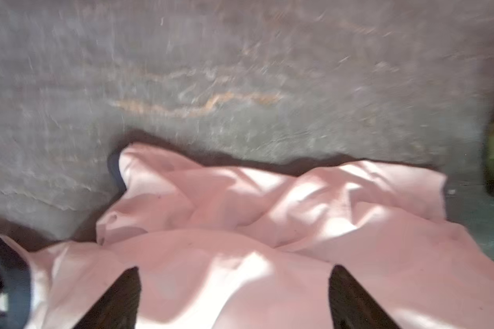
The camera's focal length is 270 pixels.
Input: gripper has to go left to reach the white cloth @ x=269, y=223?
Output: no
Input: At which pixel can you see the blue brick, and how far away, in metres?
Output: This photo doesn't show any blue brick.
